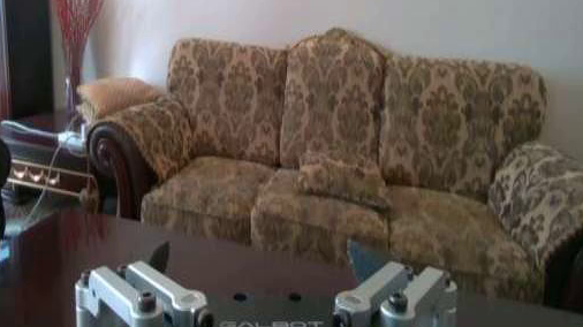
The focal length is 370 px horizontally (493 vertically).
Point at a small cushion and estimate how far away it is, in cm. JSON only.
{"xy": [106, 96], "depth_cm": 228.3}
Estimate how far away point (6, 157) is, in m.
1.585
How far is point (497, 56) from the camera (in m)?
2.129
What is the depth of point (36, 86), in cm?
281.0
